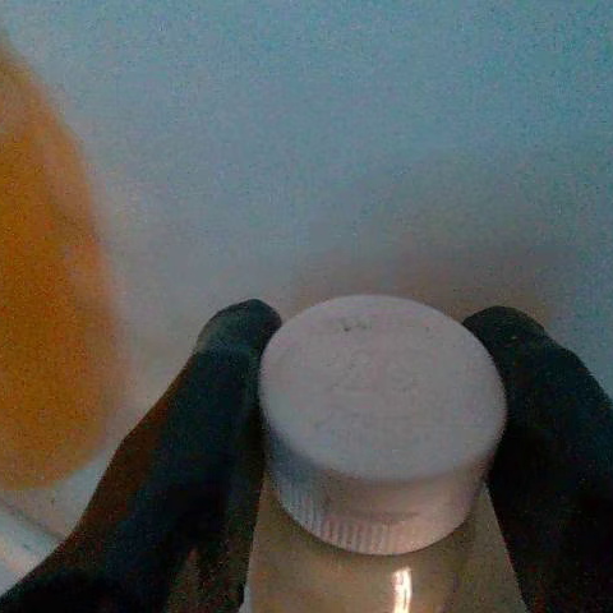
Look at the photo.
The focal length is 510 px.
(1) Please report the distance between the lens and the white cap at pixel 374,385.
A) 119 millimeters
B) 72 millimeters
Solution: B
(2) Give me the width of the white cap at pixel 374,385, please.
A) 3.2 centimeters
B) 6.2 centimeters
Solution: A
